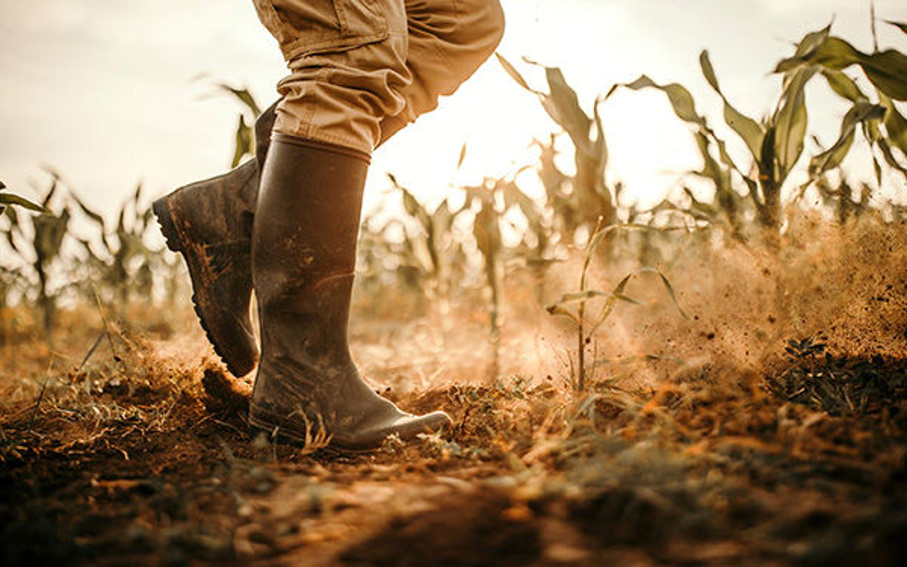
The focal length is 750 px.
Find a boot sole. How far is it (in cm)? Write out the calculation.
Position in the image: (334, 443)
Edge pixels: (250, 427), (448, 427)
Apparent span = 448 − 250 = 198 px
Real span ≈ 27.0 cm
Depth = focal length × real span / apparent span = 750 × 27.0 / 198 = 102.3 cm
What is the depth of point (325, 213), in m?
1.005
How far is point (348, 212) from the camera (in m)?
1.025
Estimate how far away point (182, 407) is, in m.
1.221
